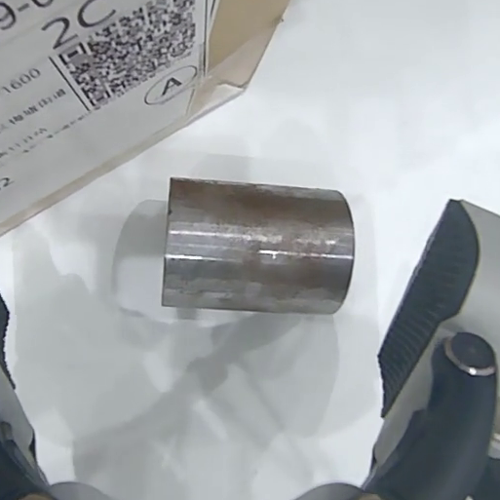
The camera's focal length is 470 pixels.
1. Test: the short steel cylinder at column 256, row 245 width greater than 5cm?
no
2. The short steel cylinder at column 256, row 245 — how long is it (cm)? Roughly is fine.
5
